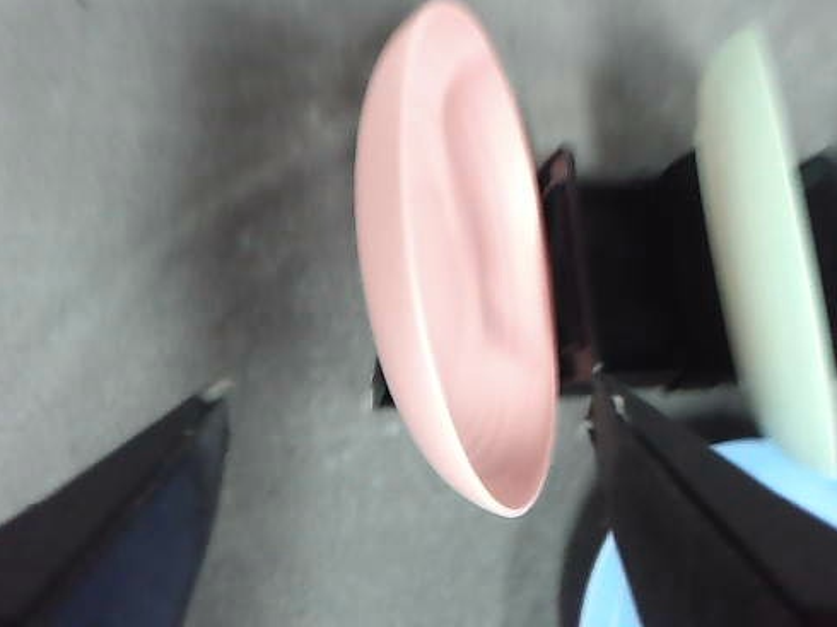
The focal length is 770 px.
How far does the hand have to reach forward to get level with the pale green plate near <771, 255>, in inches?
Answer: 5.5in
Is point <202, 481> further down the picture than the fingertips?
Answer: yes
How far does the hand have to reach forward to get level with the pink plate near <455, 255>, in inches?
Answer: 9.1in
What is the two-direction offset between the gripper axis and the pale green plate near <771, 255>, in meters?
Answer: right: 0.121m / down: 0.034m
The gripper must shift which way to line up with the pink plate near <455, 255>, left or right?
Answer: right
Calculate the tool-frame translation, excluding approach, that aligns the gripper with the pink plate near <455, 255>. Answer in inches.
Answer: right: 0.7in / down: 2.9in
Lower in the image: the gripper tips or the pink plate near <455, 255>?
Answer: the gripper tips
